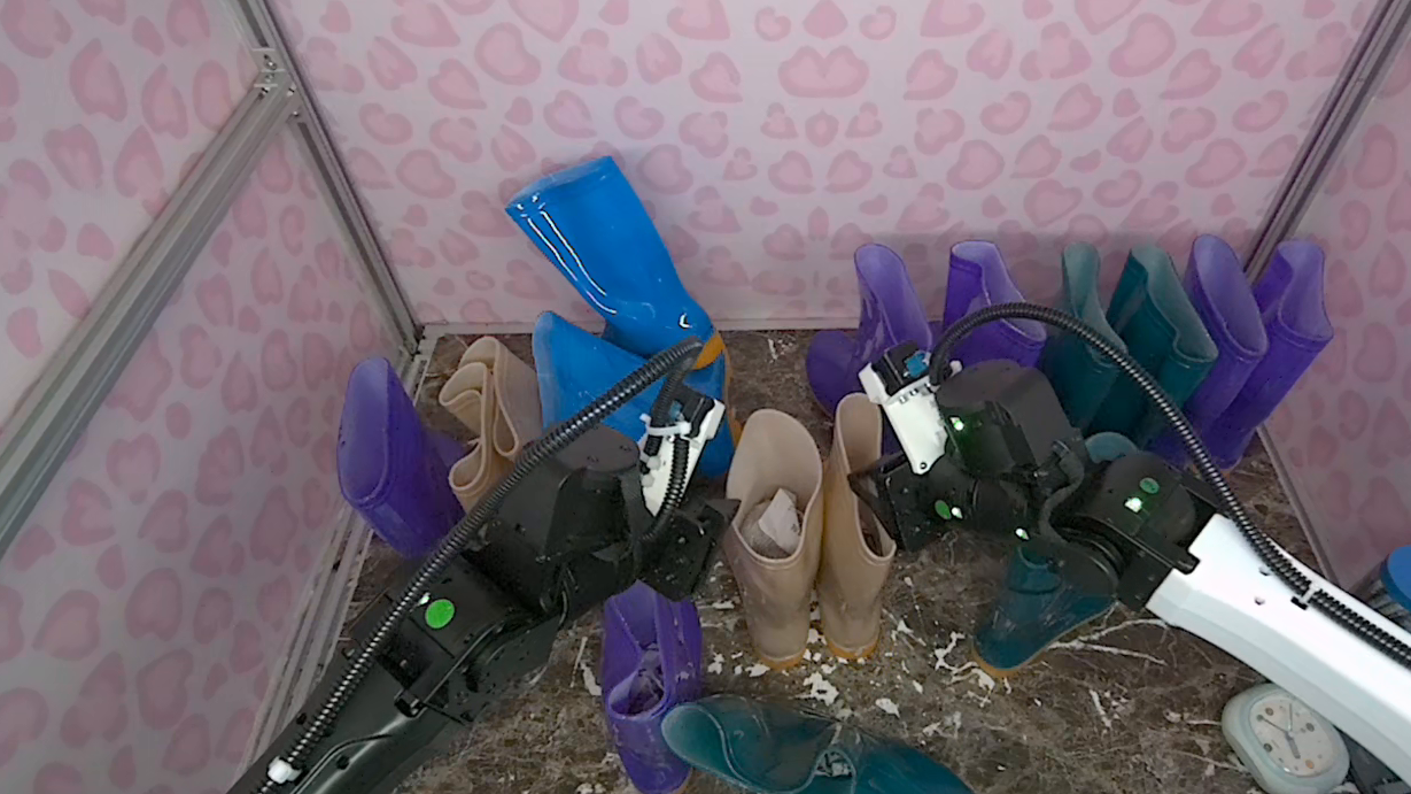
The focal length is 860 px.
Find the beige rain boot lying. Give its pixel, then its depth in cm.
(774, 502), 81.1 cm
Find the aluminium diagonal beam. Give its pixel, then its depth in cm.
(234, 138), 86.6 cm
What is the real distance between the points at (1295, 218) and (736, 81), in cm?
73.0
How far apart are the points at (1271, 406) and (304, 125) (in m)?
1.122
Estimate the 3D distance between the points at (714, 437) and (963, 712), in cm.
46.8
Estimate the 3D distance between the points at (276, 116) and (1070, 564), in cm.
90.7
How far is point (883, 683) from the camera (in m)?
0.904
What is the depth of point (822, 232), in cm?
115.5
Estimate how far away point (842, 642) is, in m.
0.895
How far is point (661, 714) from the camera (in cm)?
62.8
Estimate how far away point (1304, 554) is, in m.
0.996
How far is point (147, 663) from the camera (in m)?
0.777
